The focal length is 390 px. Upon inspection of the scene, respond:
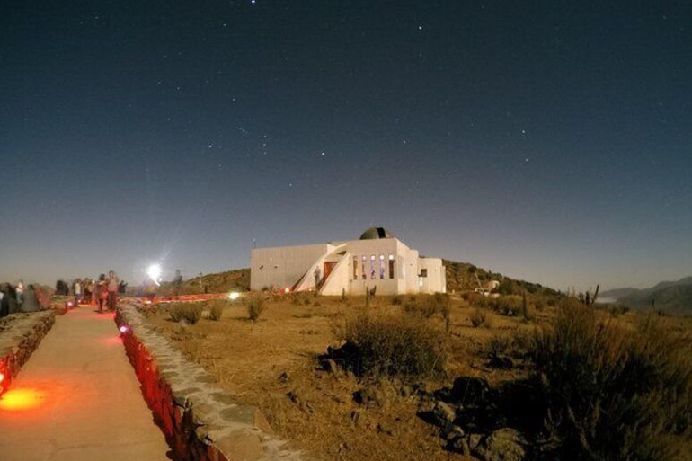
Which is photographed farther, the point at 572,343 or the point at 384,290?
the point at 384,290

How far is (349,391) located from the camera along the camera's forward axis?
4682mm

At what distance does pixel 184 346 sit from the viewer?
6.80 metres

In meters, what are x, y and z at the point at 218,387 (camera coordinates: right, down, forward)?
(-1.23, 1.54, 3.81)

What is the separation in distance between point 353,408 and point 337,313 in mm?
8772

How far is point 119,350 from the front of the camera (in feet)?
25.5

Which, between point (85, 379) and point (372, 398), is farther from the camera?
point (85, 379)

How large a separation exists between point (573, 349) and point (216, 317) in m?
10.0

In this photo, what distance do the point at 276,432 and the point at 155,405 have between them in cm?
189

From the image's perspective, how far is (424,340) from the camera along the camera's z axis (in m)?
5.51

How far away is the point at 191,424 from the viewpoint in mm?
3116

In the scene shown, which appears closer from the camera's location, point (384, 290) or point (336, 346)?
point (336, 346)

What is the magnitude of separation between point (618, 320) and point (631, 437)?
1864 millimetres

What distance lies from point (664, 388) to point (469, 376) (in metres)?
2.02

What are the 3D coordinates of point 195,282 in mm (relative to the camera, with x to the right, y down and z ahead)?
(-18632, 6580, 48711)

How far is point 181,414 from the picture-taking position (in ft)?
11.1

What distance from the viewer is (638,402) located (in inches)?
123

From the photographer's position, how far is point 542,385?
388 centimetres

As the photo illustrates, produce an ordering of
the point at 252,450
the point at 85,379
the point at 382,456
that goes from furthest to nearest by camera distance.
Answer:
the point at 85,379 > the point at 382,456 > the point at 252,450

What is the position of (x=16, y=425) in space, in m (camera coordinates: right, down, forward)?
(-3.37, 2.01, 4.05)

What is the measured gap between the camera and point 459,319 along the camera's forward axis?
1230 centimetres

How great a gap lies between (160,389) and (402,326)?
3.21 meters

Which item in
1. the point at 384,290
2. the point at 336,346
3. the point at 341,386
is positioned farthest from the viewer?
the point at 384,290
